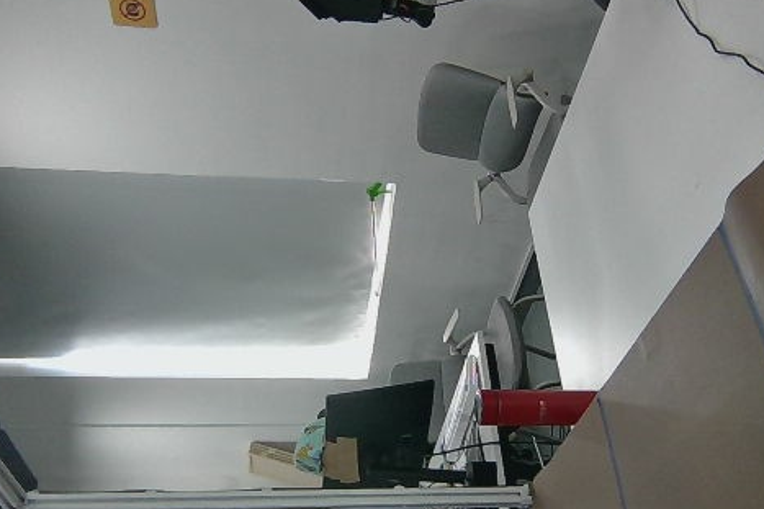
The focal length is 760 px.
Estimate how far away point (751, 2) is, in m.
0.944
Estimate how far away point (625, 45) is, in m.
1.319
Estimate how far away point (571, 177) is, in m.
1.558
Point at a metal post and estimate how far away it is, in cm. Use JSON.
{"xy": [97, 504], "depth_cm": 133.3}
